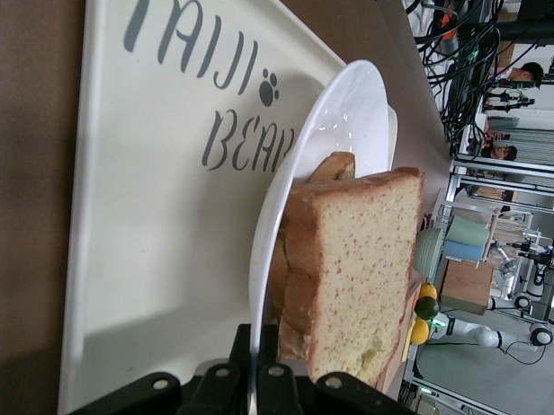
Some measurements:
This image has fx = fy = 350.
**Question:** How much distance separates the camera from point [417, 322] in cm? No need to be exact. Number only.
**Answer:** 108

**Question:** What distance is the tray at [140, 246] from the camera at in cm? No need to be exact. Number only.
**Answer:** 14

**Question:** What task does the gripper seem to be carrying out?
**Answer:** It seems to be handling a white dish that holds slices of bread.

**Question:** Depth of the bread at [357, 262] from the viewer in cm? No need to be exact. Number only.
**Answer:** 19

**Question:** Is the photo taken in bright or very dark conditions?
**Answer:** Bright indoor lighting

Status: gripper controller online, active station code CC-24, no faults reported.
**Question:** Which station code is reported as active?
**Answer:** CC-24

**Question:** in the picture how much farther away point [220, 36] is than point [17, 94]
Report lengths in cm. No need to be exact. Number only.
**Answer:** 6

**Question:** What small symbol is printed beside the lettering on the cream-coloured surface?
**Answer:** A dark paw print is printed beside the lettering.

